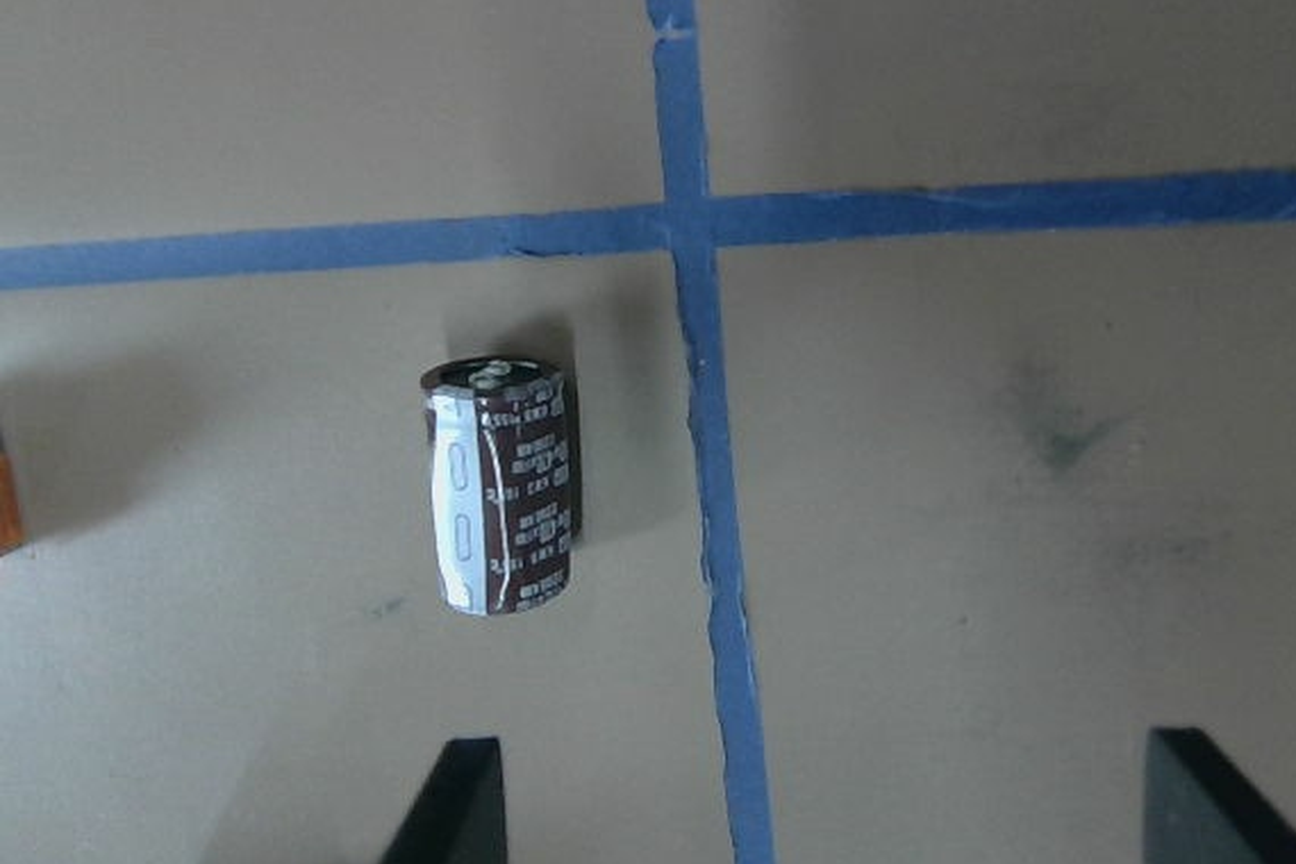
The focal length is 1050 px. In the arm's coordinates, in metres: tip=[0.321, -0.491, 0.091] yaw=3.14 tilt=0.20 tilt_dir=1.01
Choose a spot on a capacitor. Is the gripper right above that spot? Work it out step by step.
Capacitor: pixel (503, 467)
Where the gripper would land: (828, 524)
Gap right in the picture ≈ -0.067 m
Gap up in the picture ≈ 0.024 m
Picture right, in the arm's axes = (cos(yaw), sin(yaw)) = (cos(3.14), sin(3.14)) = (-1.000, 0.002)
Picture up, in the arm's axes = (-sin(yaw), cos(yaw)) = (-0.002, -1.000)
Move = gap right × picture right + gap up × picture up = -0.067 × (-1.000, 0.002) + 0.024 × (-0.002, -1.000) = (0.067, -0.024) m
Target = tip + move = (0.321, -0.491) + (0.067, -0.024) = (0.388, -0.515) m
Distance to move = √(0.067² + (-0.024)²) = 0.071 m
Lined up (within 0.02 m)? 0.071 ≥ 0.02, so no
